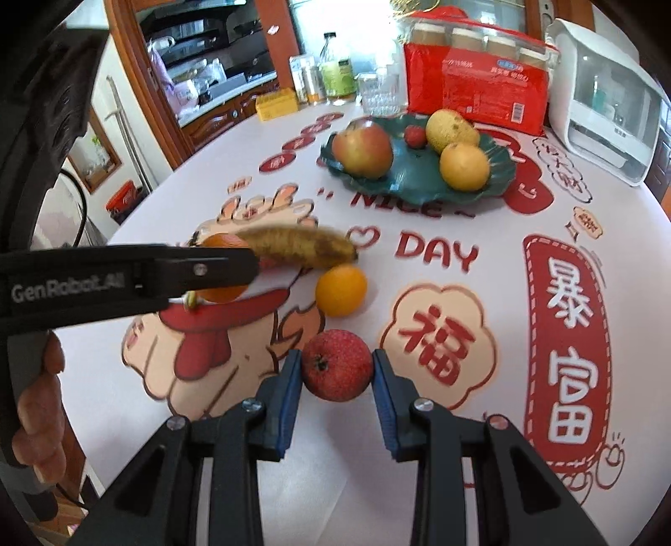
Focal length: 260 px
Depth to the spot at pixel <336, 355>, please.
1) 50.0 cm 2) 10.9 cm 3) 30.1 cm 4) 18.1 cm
2
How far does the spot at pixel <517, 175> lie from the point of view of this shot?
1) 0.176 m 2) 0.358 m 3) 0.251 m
3
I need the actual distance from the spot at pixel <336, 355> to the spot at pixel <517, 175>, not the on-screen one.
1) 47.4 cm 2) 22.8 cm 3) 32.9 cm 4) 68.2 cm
3
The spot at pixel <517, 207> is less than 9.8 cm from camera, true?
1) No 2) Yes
1
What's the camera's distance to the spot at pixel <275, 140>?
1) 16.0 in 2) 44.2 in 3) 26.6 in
1
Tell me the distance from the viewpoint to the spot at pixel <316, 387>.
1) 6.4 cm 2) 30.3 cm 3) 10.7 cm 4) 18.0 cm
3
